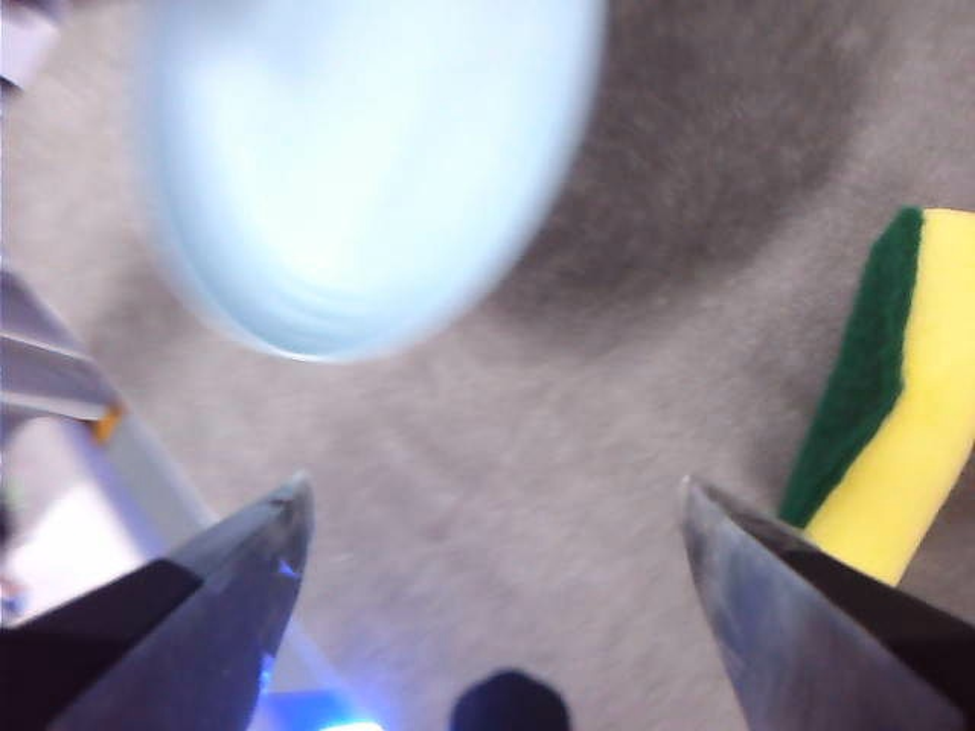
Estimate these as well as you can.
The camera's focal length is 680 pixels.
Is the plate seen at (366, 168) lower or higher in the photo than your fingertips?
The plate seen at (366, 168) is higher in the photo.
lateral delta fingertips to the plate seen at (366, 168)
That's 5 centimetres left.
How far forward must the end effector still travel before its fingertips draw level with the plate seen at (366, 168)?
13 centimetres or so.
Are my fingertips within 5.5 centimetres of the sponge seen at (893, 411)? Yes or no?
No.
